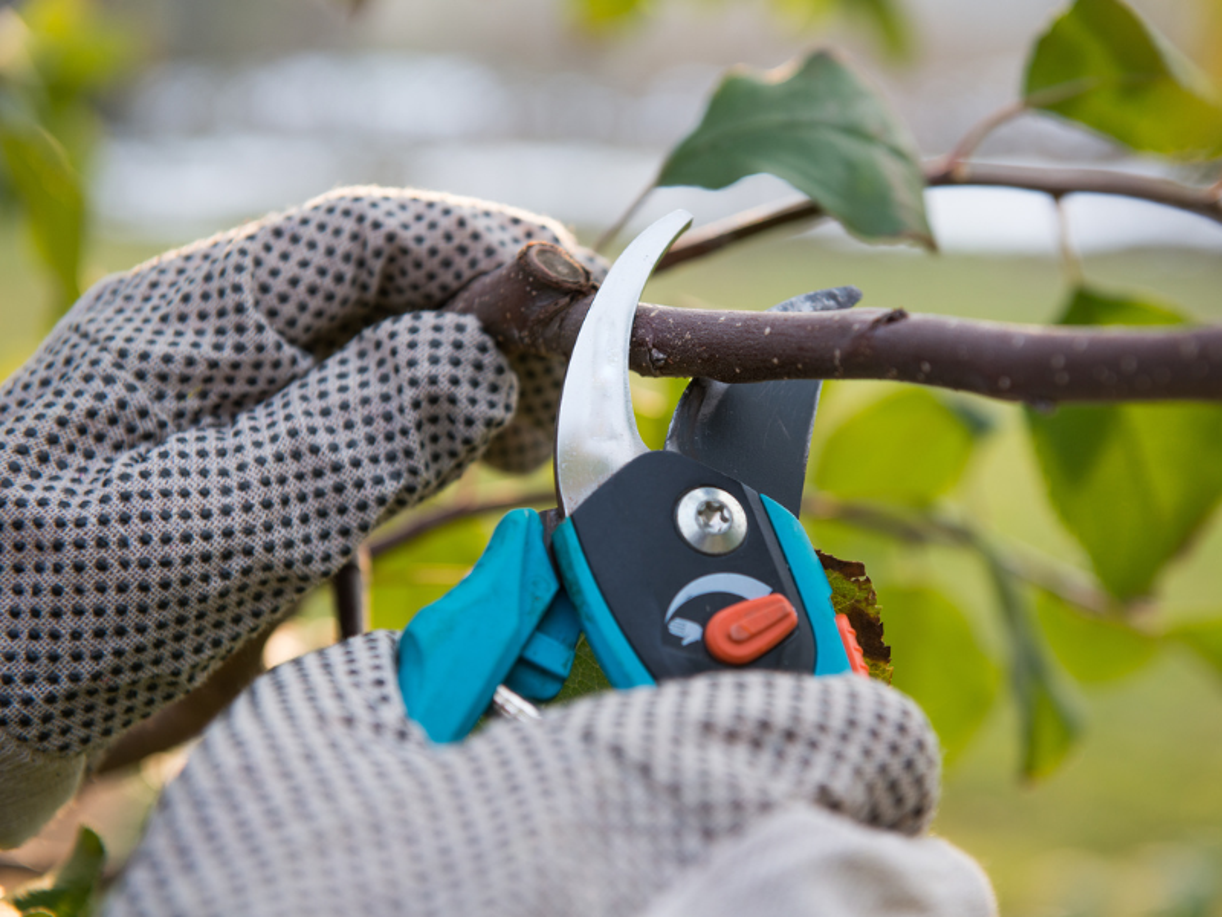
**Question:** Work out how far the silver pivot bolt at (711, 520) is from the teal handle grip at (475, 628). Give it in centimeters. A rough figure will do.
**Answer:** Around 5 centimetres, point to point.

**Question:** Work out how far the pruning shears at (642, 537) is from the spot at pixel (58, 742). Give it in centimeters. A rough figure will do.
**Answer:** Around 13 centimetres, point to point.

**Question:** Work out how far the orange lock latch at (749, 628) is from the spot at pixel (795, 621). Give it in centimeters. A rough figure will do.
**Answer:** Around 1 centimetre, point to point.

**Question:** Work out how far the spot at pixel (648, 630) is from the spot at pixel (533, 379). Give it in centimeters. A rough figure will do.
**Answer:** Around 10 centimetres, point to point.

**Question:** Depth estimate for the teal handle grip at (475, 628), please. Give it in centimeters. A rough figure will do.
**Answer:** Close to 23 centimetres.

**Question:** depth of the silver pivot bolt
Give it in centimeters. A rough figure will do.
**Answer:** It's about 24 centimetres away.

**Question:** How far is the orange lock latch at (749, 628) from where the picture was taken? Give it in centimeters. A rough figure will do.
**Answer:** I'd estimate 23 centimetres.

